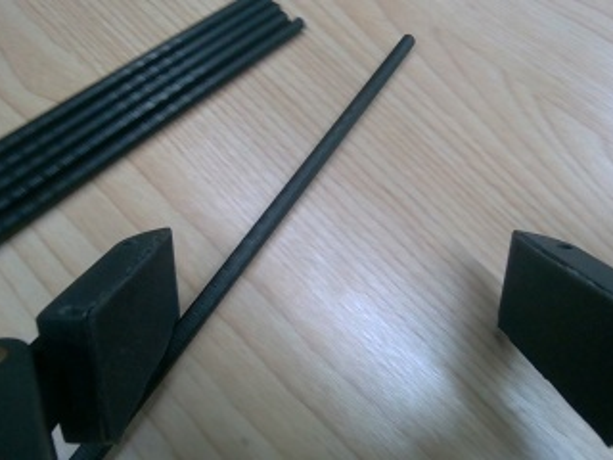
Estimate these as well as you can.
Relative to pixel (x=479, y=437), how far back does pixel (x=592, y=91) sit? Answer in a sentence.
Pixel (x=592, y=91) is farther from the camera than pixel (x=479, y=437) by 4.0 cm.
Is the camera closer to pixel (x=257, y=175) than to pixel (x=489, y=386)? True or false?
false
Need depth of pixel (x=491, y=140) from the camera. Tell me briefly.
By my estimate, pixel (x=491, y=140) is 12.3 cm from the camera.
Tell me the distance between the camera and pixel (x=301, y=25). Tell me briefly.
Along the camera's viewing axis, pixel (x=301, y=25) is 13.7 cm out.
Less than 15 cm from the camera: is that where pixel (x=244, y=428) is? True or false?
true
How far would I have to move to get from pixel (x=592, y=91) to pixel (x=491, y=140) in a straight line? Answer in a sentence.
In the real scene, pixel (x=592, y=91) and pixel (x=491, y=140) are separated by 4.1 cm, point to point.
